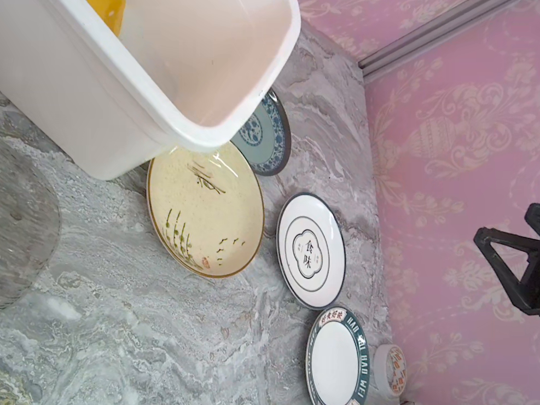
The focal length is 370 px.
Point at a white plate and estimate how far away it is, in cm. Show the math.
Position in the image: (309, 242)
Edges: (300, 194), (322, 308)
Span in the image = √((322 − 300)² + (308 − 194)²) = 116 px
Real span ≈ 18.1 cm
Distance = focal length × real span ÷ span in the image = 370 × 18.1 ÷ 116 = 57.7 cm
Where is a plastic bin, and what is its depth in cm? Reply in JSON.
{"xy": [148, 91], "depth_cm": 24.0}
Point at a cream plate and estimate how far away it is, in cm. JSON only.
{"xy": [203, 189], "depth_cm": 48.0}
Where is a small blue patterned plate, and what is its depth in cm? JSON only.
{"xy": [261, 139], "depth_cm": 57.8}
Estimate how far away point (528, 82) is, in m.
0.674
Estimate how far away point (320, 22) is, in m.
0.752
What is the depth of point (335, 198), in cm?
70.4
